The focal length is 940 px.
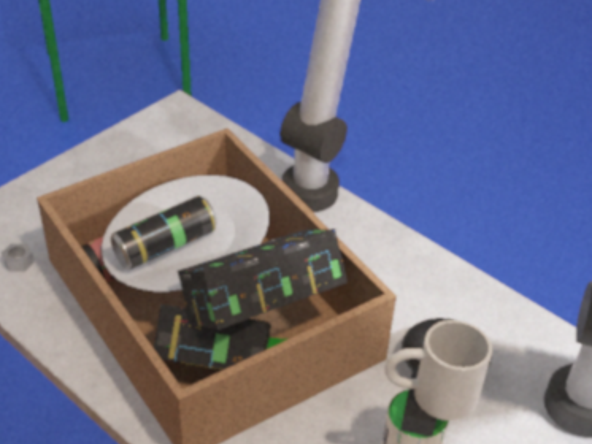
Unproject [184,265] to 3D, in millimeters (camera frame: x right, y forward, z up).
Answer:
(-144, 1214, -56)

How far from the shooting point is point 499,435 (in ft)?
3.74

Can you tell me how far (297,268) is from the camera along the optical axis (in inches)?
44.75

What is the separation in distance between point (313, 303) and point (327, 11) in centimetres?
38.9

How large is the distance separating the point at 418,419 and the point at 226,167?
57.7 cm

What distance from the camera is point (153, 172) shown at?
4.383 ft

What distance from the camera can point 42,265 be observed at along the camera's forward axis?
1.33 meters

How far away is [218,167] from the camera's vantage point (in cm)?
140.6

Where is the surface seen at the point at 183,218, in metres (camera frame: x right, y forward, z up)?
(-0.145, 1.206, 0.005)

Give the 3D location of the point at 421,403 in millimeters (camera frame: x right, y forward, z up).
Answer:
(130, 977, -189)

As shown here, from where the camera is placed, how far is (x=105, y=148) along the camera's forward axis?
1533 millimetres

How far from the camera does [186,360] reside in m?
1.12

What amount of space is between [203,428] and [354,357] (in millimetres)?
216

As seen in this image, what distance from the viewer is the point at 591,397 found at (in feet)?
3.67

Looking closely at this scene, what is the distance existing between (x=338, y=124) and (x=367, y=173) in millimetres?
1350

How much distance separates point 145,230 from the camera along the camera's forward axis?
3.895 feet
